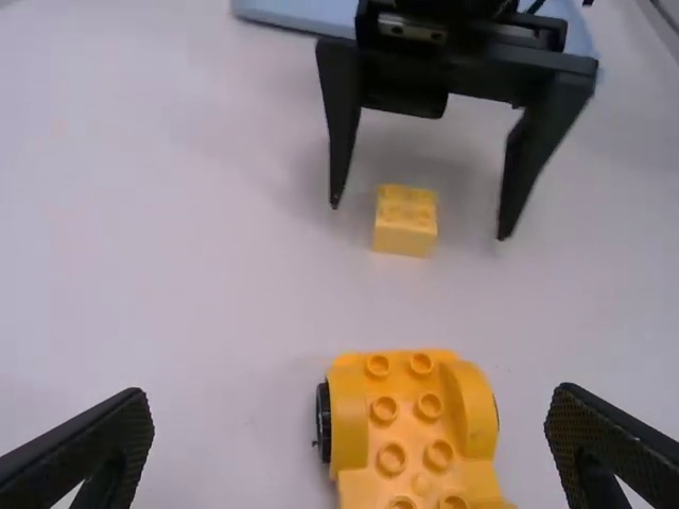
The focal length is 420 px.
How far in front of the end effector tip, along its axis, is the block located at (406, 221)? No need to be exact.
0.13 m
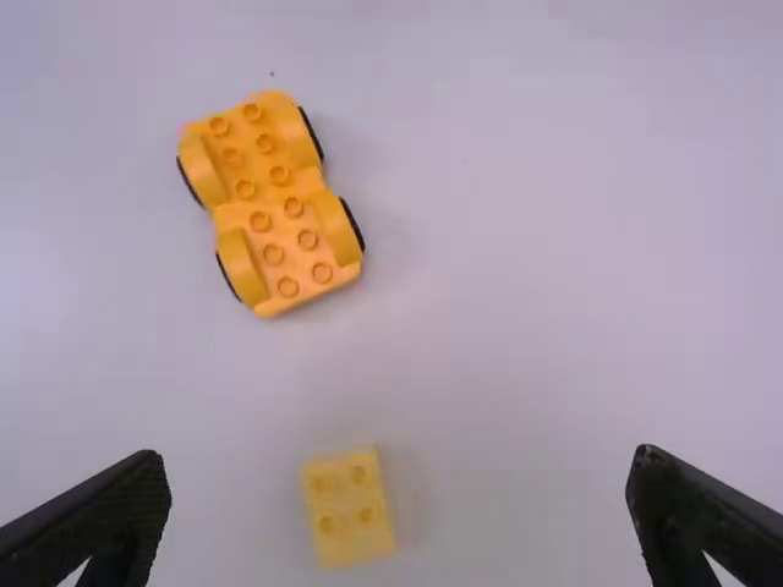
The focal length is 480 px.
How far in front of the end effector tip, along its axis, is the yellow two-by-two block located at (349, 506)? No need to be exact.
0.07 m
